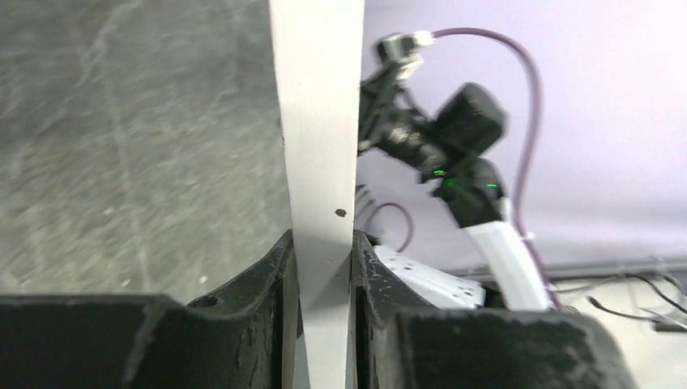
Report the depth value at pixel 369,250. Roughly is fine.
Answer: I'd estimate 117 mm.
Report the depth value at pixel 326,208. Roughly is fine.
Answer: I'd estimate 116 mm.
Report the depth value at pixel 83,83. Roughly is fine.
Answer: I'd estimate 457 mm.
Report the depth value at pixel 249,99. Roughly is fine.
Answer: I'd estimate 675 mm.
Report the depth value at pixel 340,91. Roughly is fine.
Answer: I'd estimate 95 mm.
Report the depth value at pixel 652,61. Roughly is fine.
Answer: I'd estimate 536 mm.
